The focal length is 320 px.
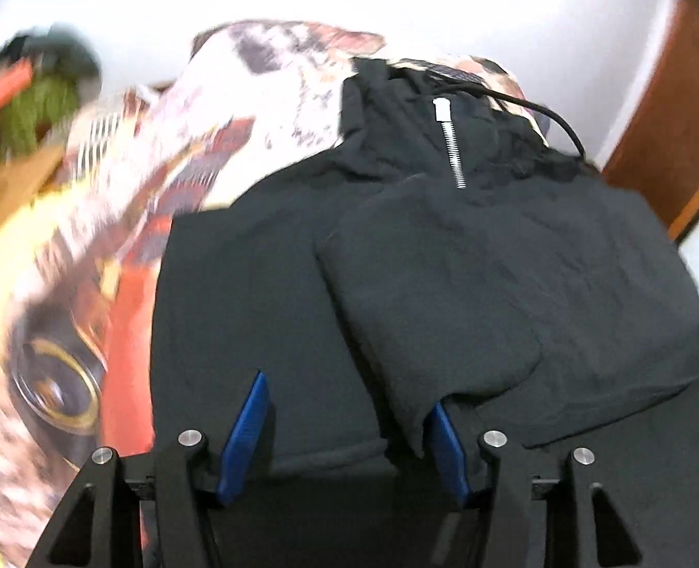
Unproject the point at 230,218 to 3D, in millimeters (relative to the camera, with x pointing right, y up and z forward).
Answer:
(-98, 55, 247)

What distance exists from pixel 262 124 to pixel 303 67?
147 mm

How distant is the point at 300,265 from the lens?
0.682ft

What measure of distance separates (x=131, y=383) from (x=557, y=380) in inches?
11.10

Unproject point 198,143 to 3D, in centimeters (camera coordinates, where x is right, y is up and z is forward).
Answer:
(-20.4, 19.3, 36.8)

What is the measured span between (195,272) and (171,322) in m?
0.043

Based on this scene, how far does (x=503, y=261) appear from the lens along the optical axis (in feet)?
0.622

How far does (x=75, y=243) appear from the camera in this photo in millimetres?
246

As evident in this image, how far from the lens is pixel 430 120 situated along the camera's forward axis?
0.275m

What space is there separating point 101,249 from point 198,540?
13.62 inches

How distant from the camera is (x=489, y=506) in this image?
0.054 metres

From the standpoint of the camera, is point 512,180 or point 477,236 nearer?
point 477,236

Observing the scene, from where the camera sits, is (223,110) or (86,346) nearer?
(86,346)

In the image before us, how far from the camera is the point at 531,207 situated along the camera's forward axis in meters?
0.236

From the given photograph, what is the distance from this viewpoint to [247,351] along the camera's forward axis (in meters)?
0.176

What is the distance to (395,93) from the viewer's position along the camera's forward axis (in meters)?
0.288

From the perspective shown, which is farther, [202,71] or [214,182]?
[202,71]

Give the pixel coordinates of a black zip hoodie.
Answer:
[446, 273]
